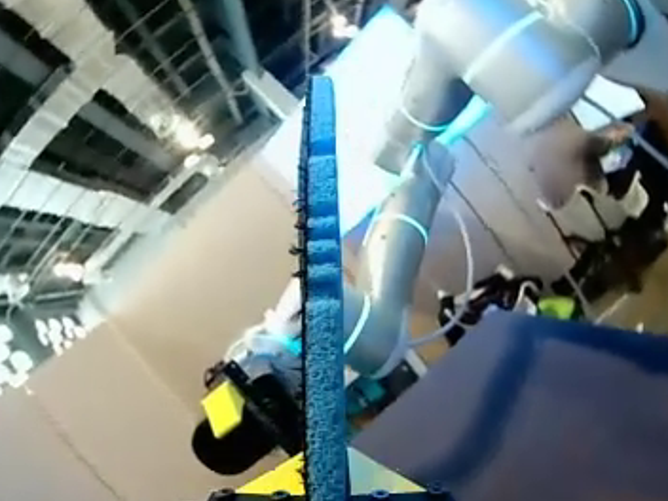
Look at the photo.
From the viewpoint of this photo, the spot at pixel (x=23, y=306) is 579 cm away.
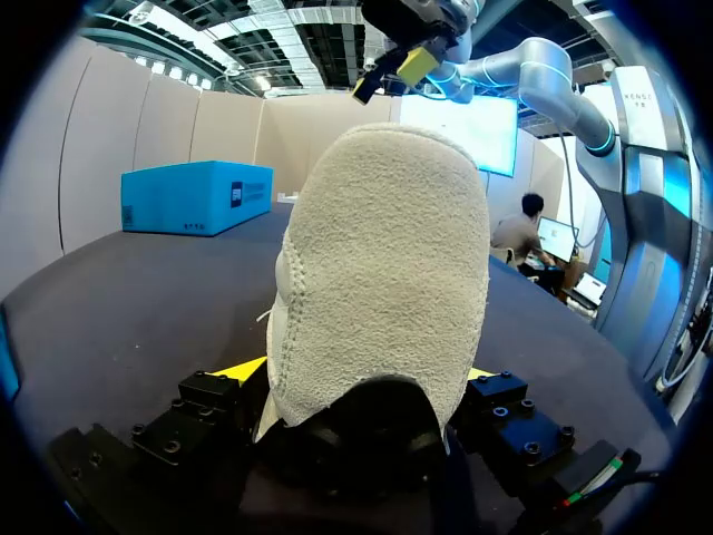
From the viewpoint of this photo, the spot at pixel (x=477, y=322) is 6 cm away.
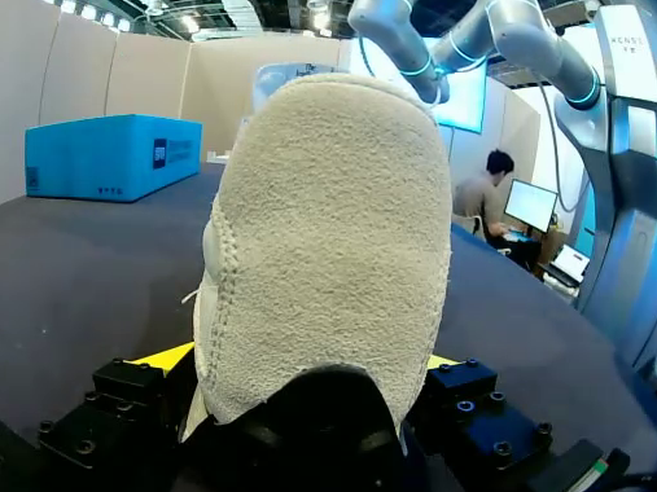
From the viewpoint of this photo, the spot at pixel (x=121, y=83) is 158 cm away.
